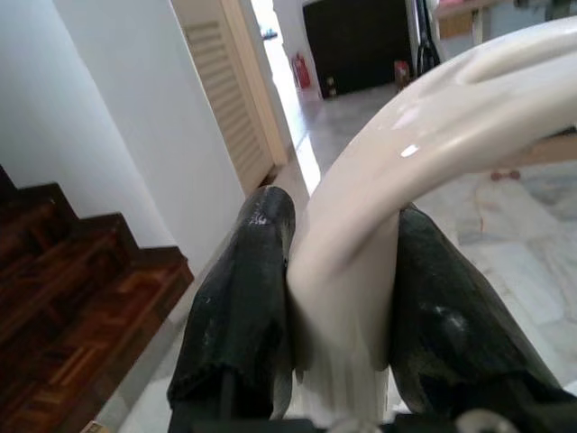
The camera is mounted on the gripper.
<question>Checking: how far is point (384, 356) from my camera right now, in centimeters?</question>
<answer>6.9 cm</answer>
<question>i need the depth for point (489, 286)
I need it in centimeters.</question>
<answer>6.0 cm</answer>
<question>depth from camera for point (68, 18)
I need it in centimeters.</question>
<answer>97.5 cm</answer>
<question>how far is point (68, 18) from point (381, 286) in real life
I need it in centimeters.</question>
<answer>121.4 cm</answer>
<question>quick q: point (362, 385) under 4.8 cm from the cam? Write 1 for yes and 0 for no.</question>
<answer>0</answer>
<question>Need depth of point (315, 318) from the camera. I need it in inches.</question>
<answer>2.4 in</answer>
